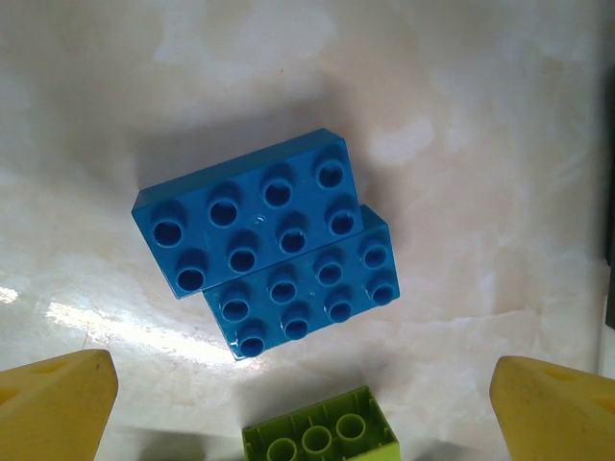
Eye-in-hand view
Input: depth from camera for the lime brick located at (320, 437)
[A] 18 mm [B] 81 mm [C] 169 mm [D] 39 mm
Output: [C]
Input: Give me the depth of the surface at (307, 202).
[A] 190 mm [B] 114 mm [C] 319 mm
Output: [B]
Input: How far off is the surface at (102, 268) from whoever took this picture?
[A] 126 mm [B] 208 mm
Output: [A]
Input: Distance of the surface at (349, 210) from the lens?
[A] 116 mm [B] 208 mm [C] 64 mm
Output: [A]
Input: How far is the surface at (349, 210) to the lime brick located at (320, 437)?
[A] 53 mm [B] 165 mm [C] 77 mm [D] 113 mm
Output: [D]
